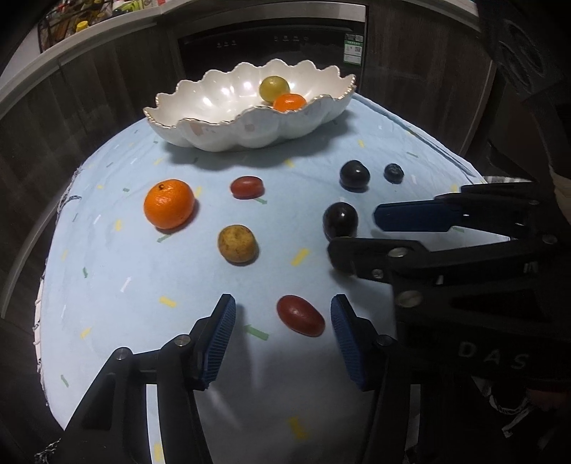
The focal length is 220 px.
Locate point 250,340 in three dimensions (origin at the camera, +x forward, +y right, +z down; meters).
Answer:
(0.120, -0.019, 0.058)

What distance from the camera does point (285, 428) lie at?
0.09 metres

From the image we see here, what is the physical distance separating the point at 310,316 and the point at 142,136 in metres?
0.40

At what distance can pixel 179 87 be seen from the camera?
268mm

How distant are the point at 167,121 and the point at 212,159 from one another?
106 millimetres

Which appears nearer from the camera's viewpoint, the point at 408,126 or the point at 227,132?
the point at 227,132

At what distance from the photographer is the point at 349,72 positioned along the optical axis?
40.8 centimetres

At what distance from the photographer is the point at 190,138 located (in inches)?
7.05

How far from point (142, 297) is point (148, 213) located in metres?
0.07

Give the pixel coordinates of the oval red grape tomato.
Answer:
(300,315)

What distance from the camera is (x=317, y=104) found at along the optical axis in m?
0.17

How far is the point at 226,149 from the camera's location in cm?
21.3

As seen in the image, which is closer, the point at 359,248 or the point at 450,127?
the point at 359,248

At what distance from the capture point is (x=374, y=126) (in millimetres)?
255

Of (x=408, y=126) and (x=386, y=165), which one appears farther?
(x=408, y=126)

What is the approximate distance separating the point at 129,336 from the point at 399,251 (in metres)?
0.17

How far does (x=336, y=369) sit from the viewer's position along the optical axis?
4.17 inches

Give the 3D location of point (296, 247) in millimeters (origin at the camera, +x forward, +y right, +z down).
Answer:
(156, 10, 4)
